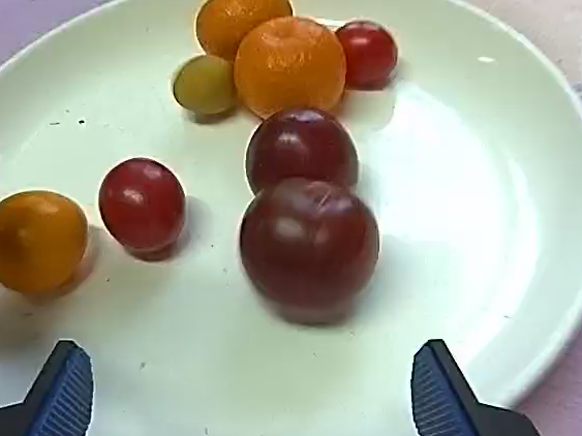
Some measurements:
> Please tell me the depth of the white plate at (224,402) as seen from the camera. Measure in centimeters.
18.3 cm from the camera.
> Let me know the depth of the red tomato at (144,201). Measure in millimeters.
It's roughly 210 mm from the lens.
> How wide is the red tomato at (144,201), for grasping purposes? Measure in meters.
It's about 0.033 m across.
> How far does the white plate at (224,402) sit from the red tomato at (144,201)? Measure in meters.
Looks like 0.071 m.
